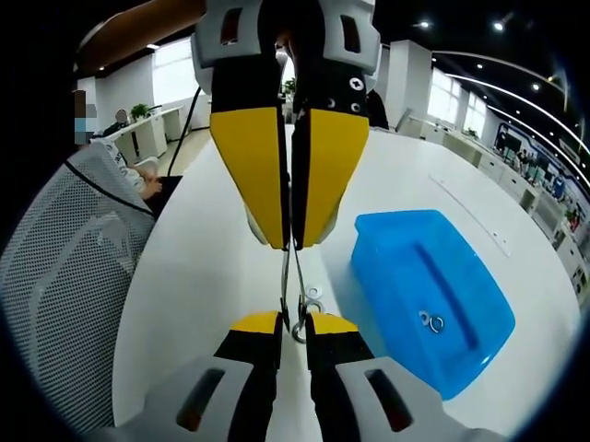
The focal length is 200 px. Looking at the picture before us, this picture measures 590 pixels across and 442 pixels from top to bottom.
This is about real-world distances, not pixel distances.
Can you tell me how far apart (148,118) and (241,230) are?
12.030 ft

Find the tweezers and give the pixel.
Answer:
[300,277]

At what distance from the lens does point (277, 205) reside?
0.061 metres

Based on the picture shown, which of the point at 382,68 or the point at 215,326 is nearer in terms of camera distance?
the point at 215,326

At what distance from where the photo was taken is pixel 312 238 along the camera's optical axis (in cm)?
6.8

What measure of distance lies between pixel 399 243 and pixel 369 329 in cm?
10.9

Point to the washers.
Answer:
[313,296]

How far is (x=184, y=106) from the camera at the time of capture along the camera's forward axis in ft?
10.281

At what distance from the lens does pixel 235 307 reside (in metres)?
0.151

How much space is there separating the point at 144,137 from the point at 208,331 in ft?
11.929

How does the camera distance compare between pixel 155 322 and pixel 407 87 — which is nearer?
pixel 155 322

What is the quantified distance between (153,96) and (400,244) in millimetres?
5331

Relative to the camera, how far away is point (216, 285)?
0.545ft

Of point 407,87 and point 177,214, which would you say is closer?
point 177,214

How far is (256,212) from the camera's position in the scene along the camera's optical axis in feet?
0.201

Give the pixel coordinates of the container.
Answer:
[397, 250]

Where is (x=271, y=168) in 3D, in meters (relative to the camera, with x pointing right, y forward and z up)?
(-0.008, 0.057, 0.017)

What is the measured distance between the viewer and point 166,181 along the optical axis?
0.721 m

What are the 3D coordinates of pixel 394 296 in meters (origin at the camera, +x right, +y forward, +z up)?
(0.068, 0.118, -0.050)

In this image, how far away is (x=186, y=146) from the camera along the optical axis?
2909mm
